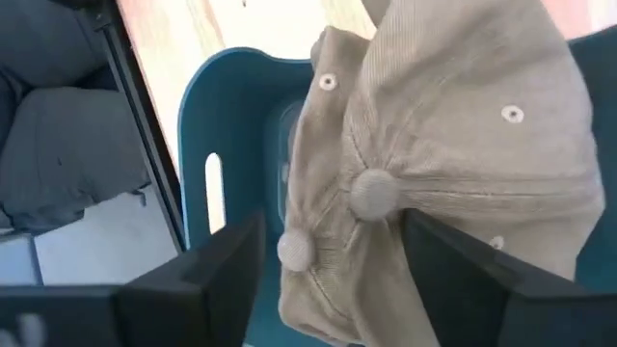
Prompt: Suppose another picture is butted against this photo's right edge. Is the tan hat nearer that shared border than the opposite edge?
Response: yes

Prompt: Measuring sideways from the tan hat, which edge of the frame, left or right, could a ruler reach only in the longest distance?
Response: left

